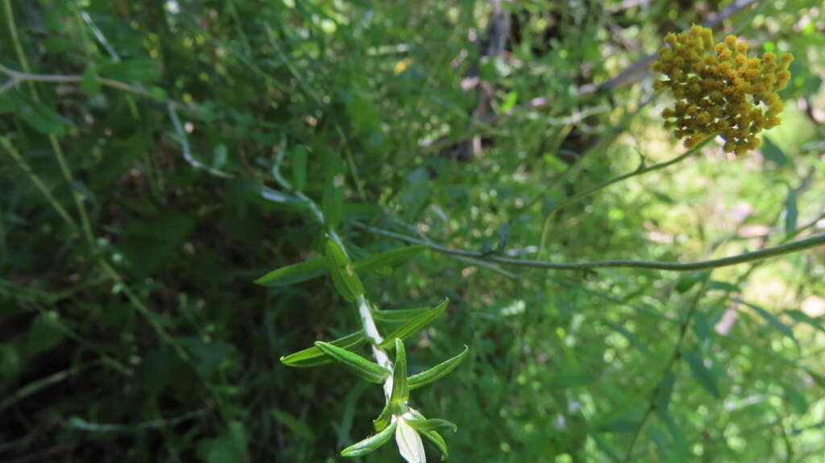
what is distance between the narrow lance-shaped leaf located at (319, 355) and the leafy branch located at (369, 330)
Answer in cm. Number only.
Answer:
2.0
Determine the physical width of the leafy branch located at (369, 330). Answer in cm. Number only.
Answer:
5.6
Set the gripper width for the narrow lance-shaped leaf located at (319, 355): how wide is it in cm? Number only.
Answer:
0.6
What is the depth value of the narrow lance-shaped leaf located at (319, 355) in cm? Number only.
Answer:
31.9
